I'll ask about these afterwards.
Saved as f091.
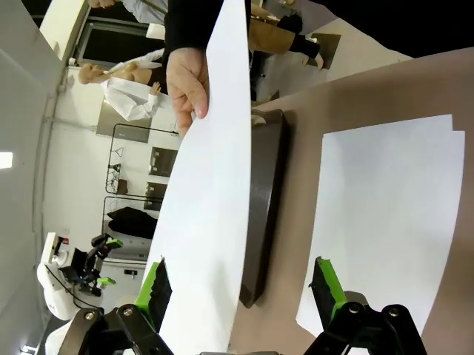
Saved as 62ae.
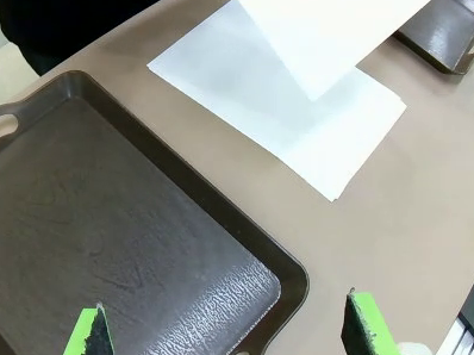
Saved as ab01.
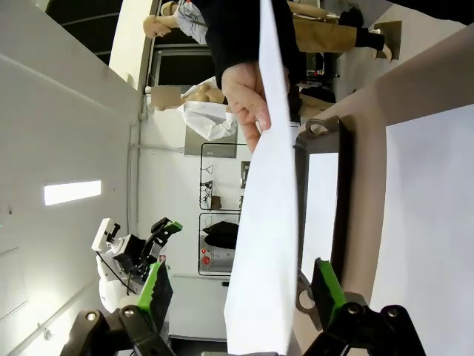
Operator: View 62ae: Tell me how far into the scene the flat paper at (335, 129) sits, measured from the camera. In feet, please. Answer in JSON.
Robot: {"result_ft": 1.8}
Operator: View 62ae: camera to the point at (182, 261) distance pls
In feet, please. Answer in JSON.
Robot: {"result_ft": 1.4}
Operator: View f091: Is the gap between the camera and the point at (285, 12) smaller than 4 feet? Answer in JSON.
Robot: {"result": false}
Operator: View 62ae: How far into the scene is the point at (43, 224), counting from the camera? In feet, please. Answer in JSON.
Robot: {"result_ft": 1.4}
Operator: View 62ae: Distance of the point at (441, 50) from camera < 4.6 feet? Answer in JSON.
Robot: {"result": true}
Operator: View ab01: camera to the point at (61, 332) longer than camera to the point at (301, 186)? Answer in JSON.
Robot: {"result": true}
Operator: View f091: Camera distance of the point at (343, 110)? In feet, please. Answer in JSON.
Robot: {"result_ft": 1.2}
